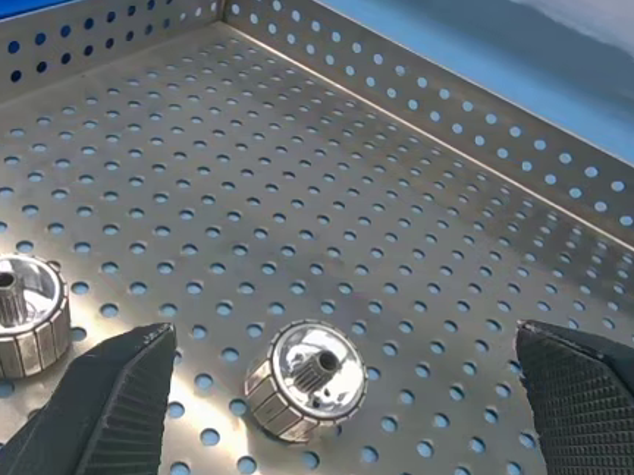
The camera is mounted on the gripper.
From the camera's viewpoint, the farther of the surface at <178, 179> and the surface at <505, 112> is the surface at <505, 112>.
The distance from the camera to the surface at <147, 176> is 28.5 cm.
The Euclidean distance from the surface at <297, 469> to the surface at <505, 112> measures 24.6 cm.
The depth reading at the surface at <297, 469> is 19.9 cm.
